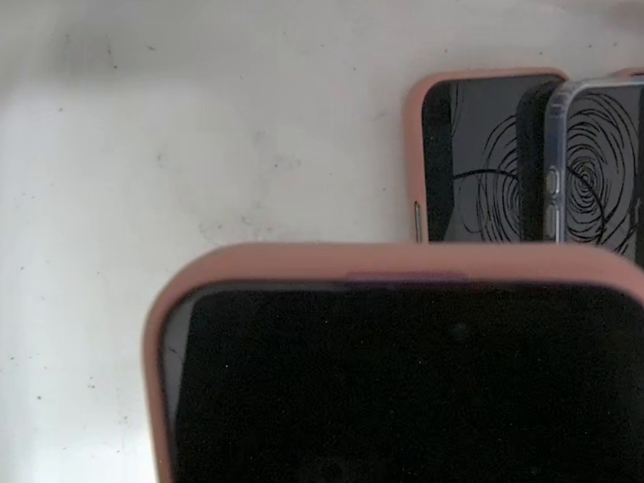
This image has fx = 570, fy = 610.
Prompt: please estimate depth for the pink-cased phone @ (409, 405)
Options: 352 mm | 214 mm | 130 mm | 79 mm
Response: 79 mm

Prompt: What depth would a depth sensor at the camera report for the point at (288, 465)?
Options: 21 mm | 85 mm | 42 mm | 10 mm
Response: 85 mm

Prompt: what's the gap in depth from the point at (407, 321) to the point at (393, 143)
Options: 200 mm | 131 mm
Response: 131 mm

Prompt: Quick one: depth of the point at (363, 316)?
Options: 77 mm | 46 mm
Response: 77 mm

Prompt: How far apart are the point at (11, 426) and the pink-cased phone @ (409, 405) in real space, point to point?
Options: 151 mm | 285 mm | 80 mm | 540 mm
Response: 151 mm

